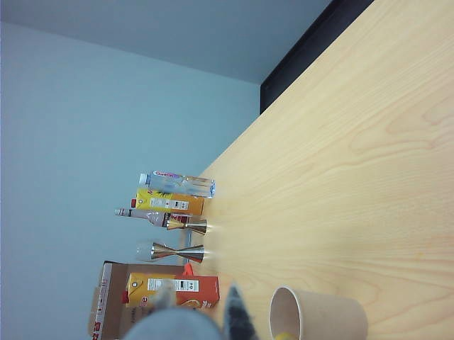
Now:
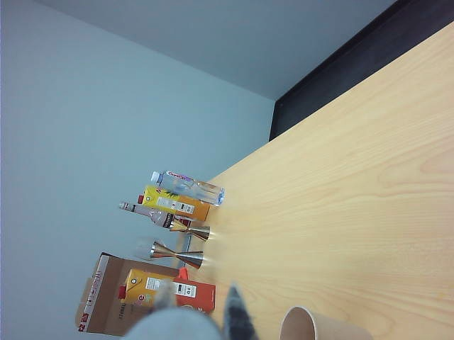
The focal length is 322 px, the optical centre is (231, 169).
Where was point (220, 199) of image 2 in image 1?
[212, 191]
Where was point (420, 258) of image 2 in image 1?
[396, 221]
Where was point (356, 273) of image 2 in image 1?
[340, 244]
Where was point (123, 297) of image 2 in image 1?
[127, 301]
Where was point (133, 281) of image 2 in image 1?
[133, 285]
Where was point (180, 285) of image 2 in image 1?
[182, 281]
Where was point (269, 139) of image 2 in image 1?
hidden
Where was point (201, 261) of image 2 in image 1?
[202, 254]
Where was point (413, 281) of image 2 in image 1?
[392, 245]
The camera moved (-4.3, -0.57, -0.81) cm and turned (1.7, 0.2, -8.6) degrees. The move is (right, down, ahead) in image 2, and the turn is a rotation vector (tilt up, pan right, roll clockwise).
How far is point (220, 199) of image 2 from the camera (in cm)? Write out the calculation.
In image 1: (212, 191)
Lens distortion: small
Without the rotation = (212, 191) rotated by (-1.7, -0.2, 8.6) degrees = (207, 197)
Shift in x = 207 - 220 = -13 px
Pixels from centre = 207 - 231 = -24 px
Depth = (focal length × move right - pixels from centre × move ahead) / shift = (322 × (-4.3) - (-24) × (-0.81)) / (-13) = (-1384.6 - 19.44) / (-13) = -1404.04 / (-13) = 108.0 cm
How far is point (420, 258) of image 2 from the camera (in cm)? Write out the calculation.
In image 1: (396, 221)
Lens distortion: small
Without the rotation = (396, 221) rotated by (-1.7, -0.2, 8.6) degrees = (385, 255)
Shift in x = 385 - 420 = -35 px
Pixels from centre = 385 - 231 = 154 px
Depth = (focal length × move right - pixels from centre × move ahead) / shift = (322 × (-4.3) - 154 × (-0.81)) / (-35) = (-1384.6 - (-124.74)) / (-35) = -1259.86 / (-35) = 36.0 cm
